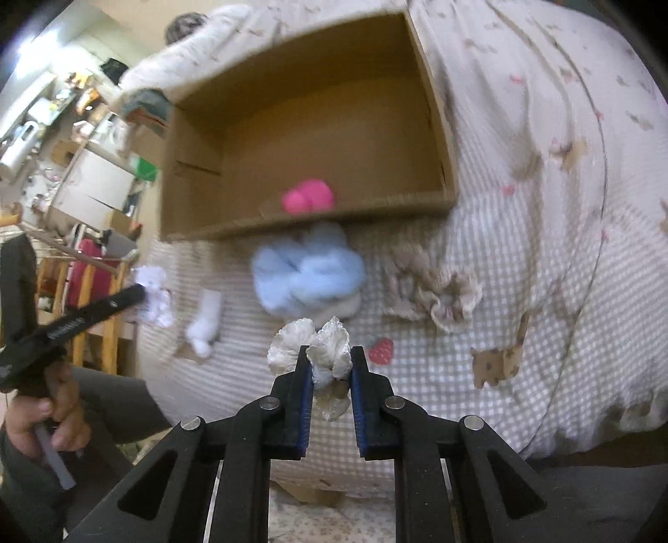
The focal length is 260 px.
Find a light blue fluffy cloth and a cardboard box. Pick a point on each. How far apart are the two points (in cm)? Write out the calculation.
Light blue fluffy cloth: at (297, 280), depth ≈ 18.1 cm
Cardboard box: at (339, 104), depth ≈ 24.8 cm
Offset across the image ≈ 21.6 cm
Depth offset = 24.8 − 18.1 = 6.7 cm
Total distance = √(offset across the image² + depth offset²) = √(21.6² + 6.7²) = 22.6 cm
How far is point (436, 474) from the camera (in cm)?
4.6
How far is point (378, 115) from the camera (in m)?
0.235
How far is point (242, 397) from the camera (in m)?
0.224
